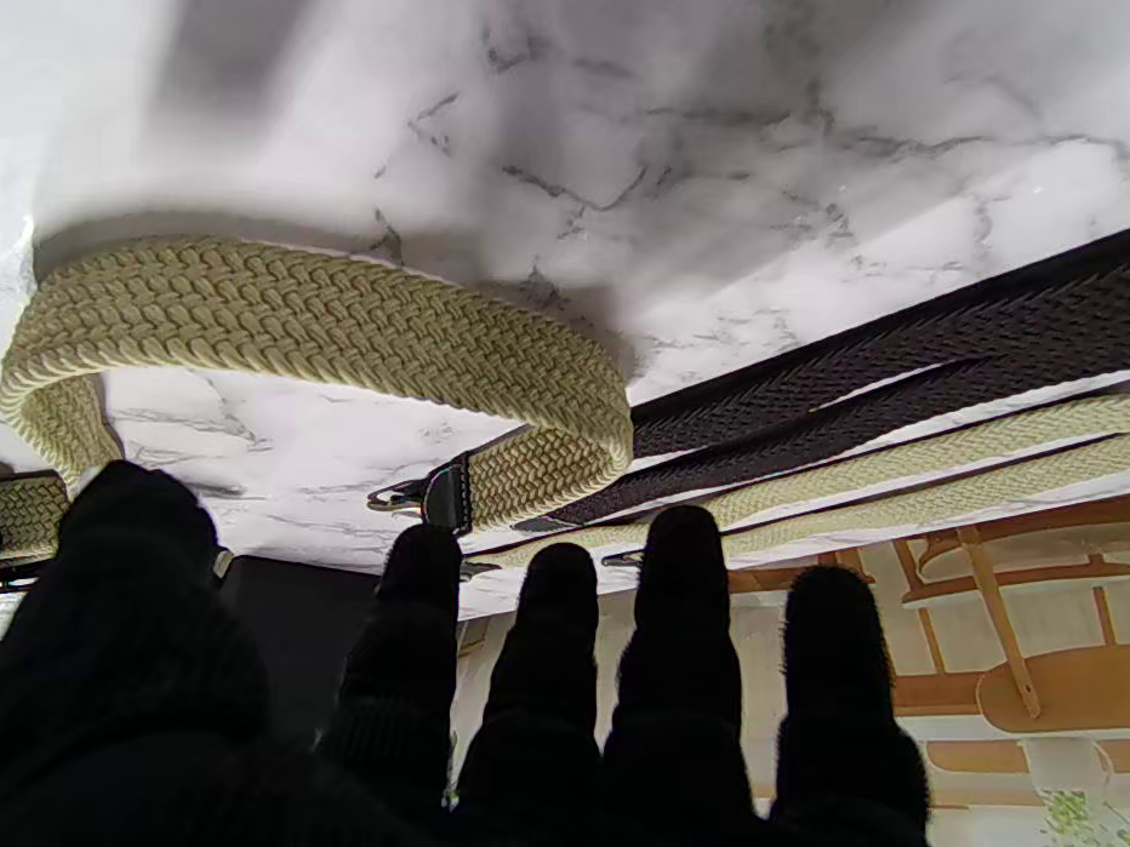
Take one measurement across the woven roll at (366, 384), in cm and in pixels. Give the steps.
True size ≈ 14.9 cm
Edge pixels: (10, 345), (628, 413)
Size in the image = √((628 − 10)² + (413 − 345)²) = 622 px
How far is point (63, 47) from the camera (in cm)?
10.3
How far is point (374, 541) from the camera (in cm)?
40.9
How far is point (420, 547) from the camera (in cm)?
14.6
